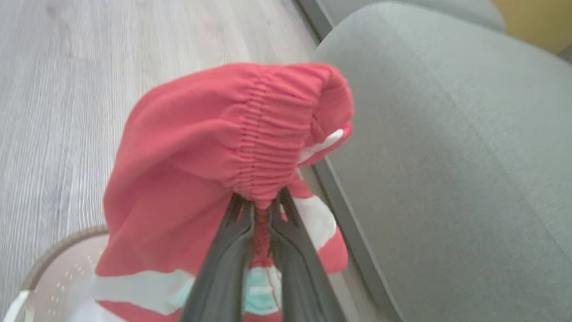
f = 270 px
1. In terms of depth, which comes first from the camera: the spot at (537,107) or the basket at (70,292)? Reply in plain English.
Of the spot at (537,107) and the basket at (70,292), the one in front from the camera's view is the basket at (70,292).
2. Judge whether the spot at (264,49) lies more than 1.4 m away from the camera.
Nope
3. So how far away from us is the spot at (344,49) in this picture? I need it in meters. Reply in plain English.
The z-distance from the camera to the spot at (344,49) is 0.474 m.
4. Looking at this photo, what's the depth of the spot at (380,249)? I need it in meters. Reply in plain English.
Measured from the camera, the spot at (380,249) is 0.436 m away.
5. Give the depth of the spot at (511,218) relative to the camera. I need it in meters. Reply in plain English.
The distance between the lens and the spot at (511,218) is 0.314 m.
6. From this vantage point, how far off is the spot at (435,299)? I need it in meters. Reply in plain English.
The z-distance from the camera to the spot at (435,299) is 0.376 m.
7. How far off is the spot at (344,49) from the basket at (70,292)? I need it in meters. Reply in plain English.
The spot at (344,49) lies at a distance from the basket at (70,292) of about 0.529 m.
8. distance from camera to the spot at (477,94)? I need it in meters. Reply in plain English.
The camera's distance to the spot at (477,94) comes out to 0.372 m.
